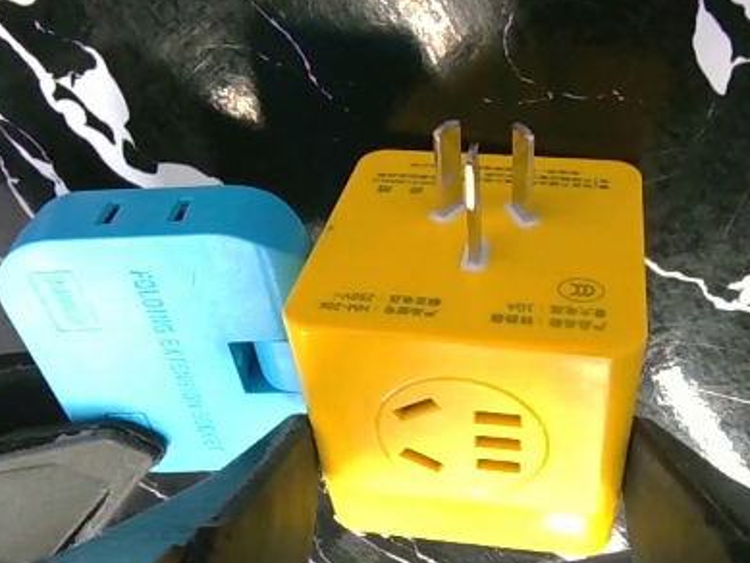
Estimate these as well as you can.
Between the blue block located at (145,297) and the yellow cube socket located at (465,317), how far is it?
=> ~6.3 cm.
